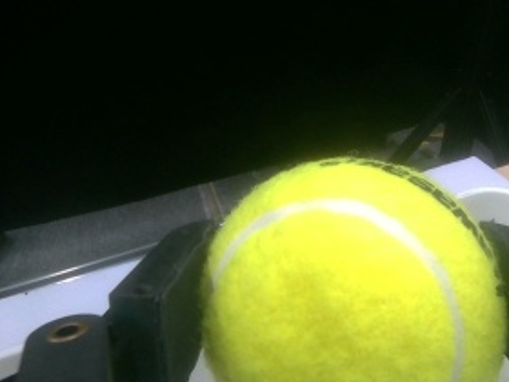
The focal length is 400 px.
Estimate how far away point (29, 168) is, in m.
0.97
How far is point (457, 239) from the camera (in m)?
0.07
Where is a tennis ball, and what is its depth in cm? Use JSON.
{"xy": [355, 326], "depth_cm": 6.5}
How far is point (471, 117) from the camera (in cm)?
132.6
